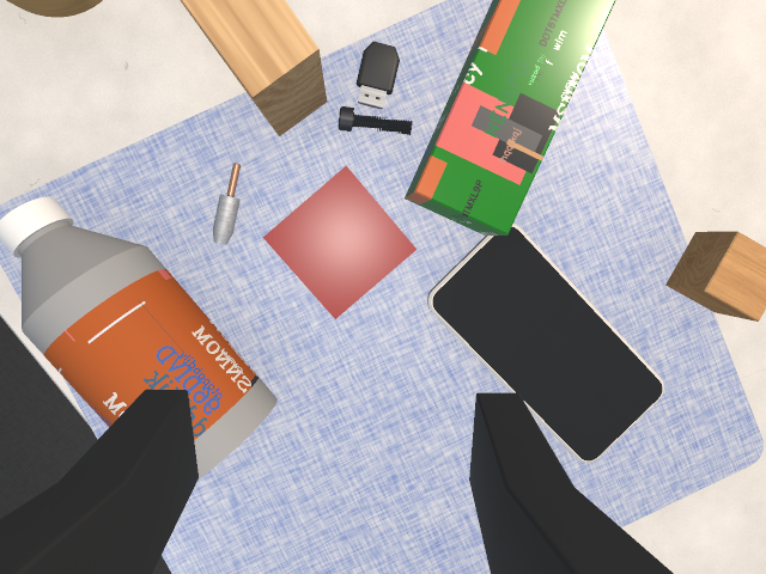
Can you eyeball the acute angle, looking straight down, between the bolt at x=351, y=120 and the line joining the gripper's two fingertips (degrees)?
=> 7
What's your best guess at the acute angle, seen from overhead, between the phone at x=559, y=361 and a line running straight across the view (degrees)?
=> 45
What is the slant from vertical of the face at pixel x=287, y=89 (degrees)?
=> 0
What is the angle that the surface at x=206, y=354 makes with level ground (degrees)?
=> 59
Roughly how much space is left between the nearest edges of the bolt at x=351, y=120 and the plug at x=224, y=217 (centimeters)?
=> 5.6
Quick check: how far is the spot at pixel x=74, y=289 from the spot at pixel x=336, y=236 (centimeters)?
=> 12.9
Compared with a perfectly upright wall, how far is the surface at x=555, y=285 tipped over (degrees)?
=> 90
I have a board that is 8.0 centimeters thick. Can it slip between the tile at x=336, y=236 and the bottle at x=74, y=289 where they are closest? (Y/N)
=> N
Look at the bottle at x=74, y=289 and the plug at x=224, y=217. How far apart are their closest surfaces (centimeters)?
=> 2.8
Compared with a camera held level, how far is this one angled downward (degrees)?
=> 83
